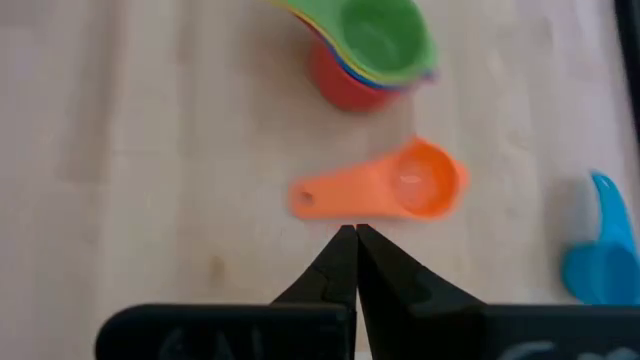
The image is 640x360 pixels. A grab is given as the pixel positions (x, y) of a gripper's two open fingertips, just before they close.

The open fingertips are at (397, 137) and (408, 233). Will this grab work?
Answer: Yes

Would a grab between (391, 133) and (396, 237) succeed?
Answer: Yes

